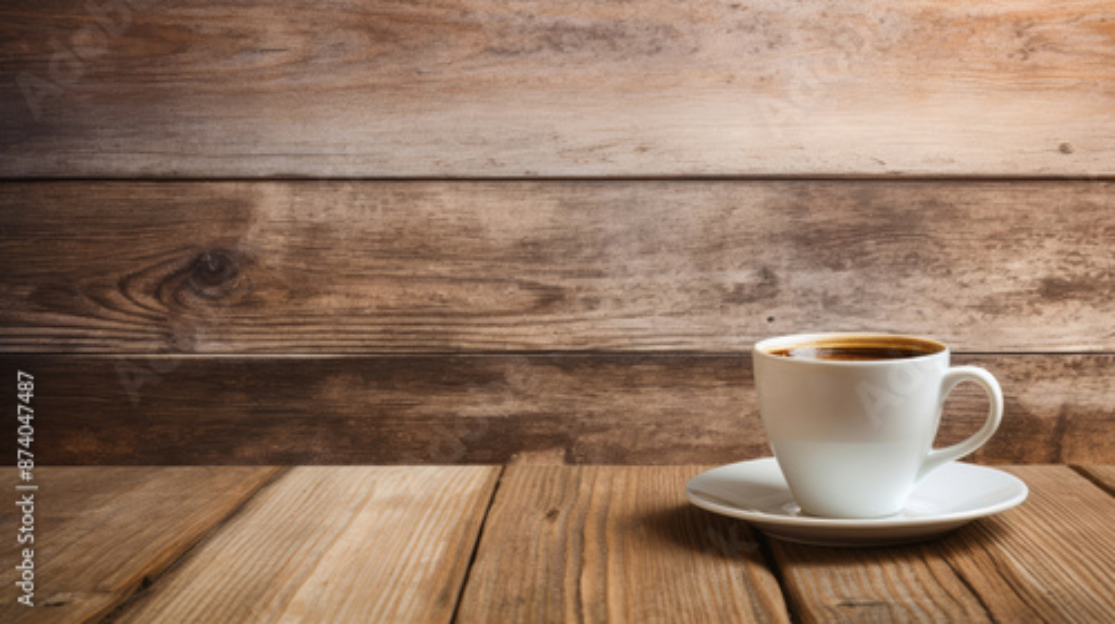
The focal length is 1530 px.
Operator: Estimate the cup handle @ 982,431's real width, not how big it looks in the image. Use cm. No need to be exact.
Robot: Around 3 cm
Operator: Can you estimate how long the white ceramic cup rim @ 846,337 is? Use cm. No need to be exact.
Robot: Around 9 cm
Operator: Find the true width of the white coffee cup @ 859,417. Use cm. No need to be exact.
Robot: Around 8 cm
Operator: What's the z-distance of the white ceramic cup rim @ 846,337 from the camera? Use cm. No need to be exact.
Robot: Around 72 cm
Operator: Give the true size of the white saucer @ 913,524 along its longest axis. Use cm. No need to be exact.
Robot: Around 15 cm
